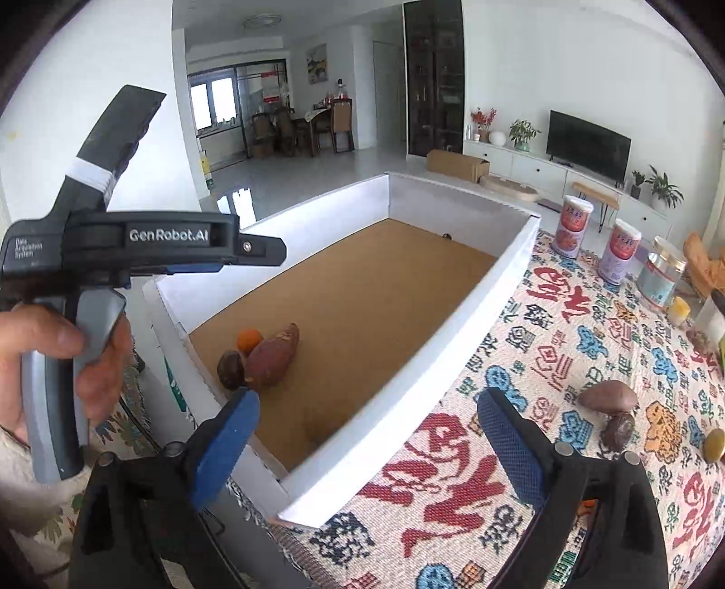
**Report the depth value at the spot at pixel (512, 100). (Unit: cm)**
197 centimeters

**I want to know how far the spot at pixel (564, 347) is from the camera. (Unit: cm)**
29 centimeters

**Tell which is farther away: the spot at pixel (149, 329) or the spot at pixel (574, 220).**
the spot at pixel (149, 329)

